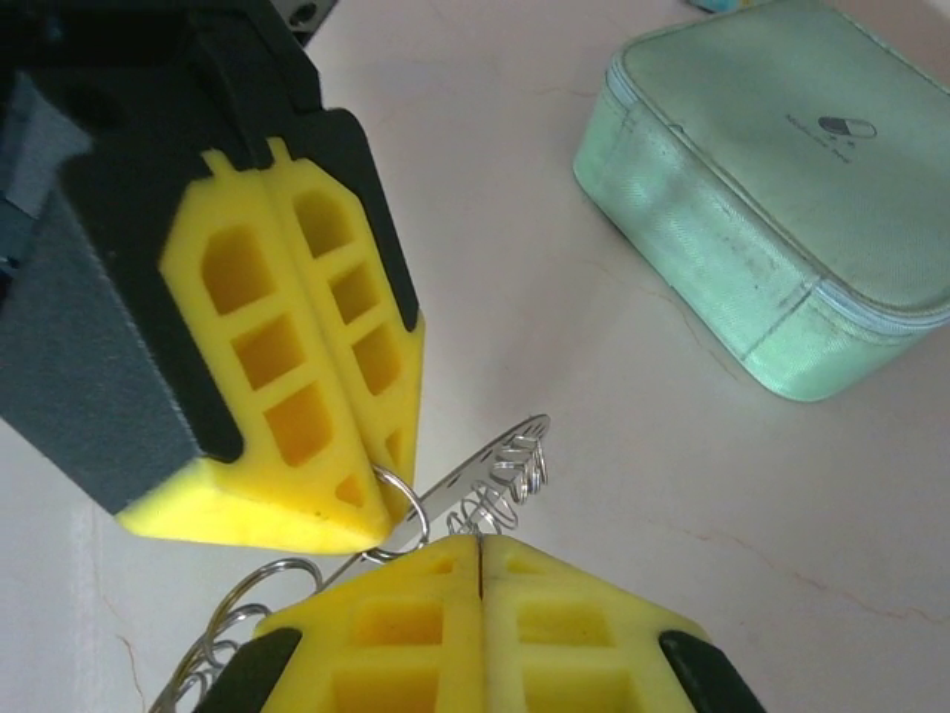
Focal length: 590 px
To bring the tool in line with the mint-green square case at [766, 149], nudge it right.
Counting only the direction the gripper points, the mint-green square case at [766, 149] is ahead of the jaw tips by 30.1 cm.
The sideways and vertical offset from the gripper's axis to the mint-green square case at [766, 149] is 17.3 cm right and 2.7 cm up.
